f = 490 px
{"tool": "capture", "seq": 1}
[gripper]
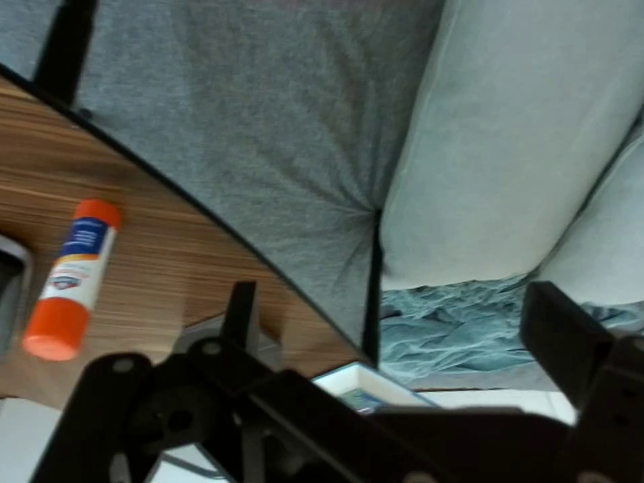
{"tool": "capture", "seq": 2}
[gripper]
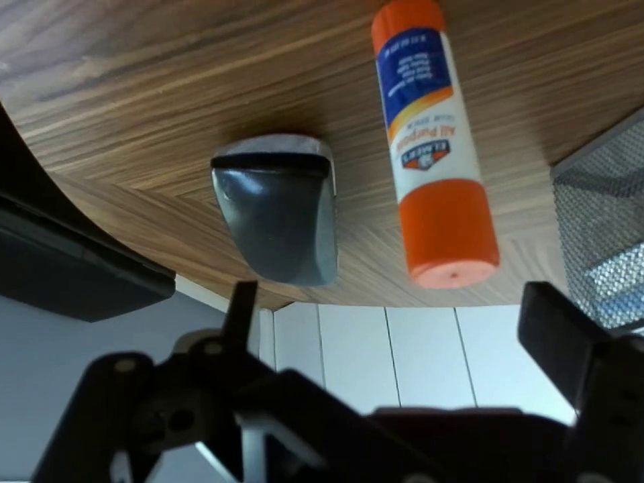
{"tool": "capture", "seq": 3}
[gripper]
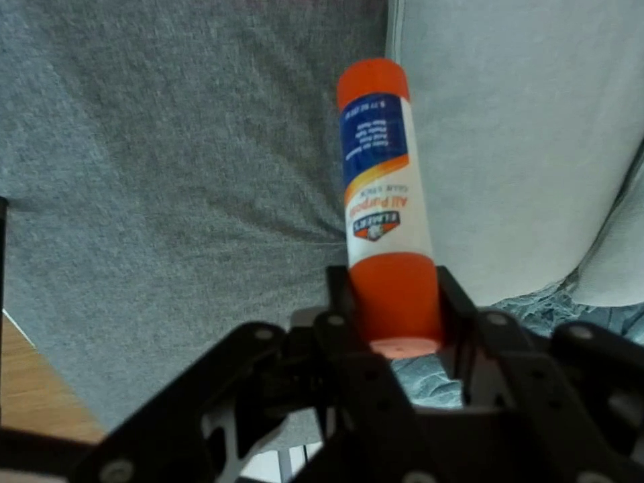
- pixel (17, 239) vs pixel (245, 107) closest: pixel (245, 107)
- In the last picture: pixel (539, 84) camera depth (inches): 18.2
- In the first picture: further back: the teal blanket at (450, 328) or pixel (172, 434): teal blanket at (450, 328)
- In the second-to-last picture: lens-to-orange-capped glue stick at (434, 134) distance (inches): 6.4
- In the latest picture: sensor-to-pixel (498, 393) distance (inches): 4.1
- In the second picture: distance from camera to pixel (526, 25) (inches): 7.9
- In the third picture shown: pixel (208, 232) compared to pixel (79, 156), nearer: pixel (79, 156)
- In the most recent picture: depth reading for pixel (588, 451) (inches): 3.0
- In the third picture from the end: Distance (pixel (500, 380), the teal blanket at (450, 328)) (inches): 12.4
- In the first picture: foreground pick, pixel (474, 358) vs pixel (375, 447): pixel (375, 447)
